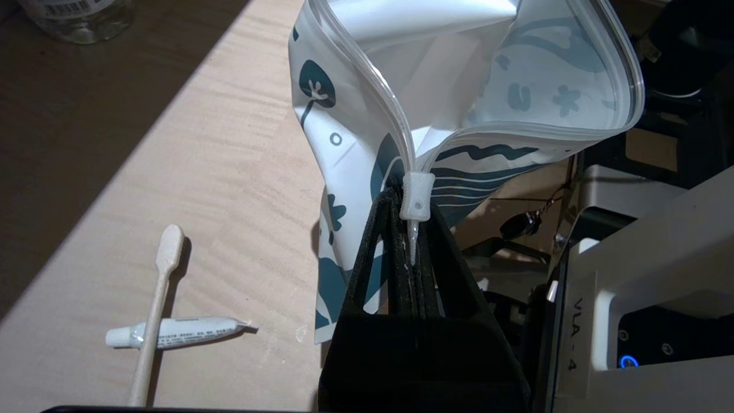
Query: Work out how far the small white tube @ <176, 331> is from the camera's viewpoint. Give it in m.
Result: 0.19 m
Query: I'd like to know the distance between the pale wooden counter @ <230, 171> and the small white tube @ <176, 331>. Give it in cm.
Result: 10 cm
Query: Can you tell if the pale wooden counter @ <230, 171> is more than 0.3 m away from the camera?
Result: No
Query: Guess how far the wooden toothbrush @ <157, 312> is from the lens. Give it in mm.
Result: 192 mm
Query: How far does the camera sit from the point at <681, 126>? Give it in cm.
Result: 43 cm
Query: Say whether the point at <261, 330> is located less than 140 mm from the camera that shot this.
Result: No
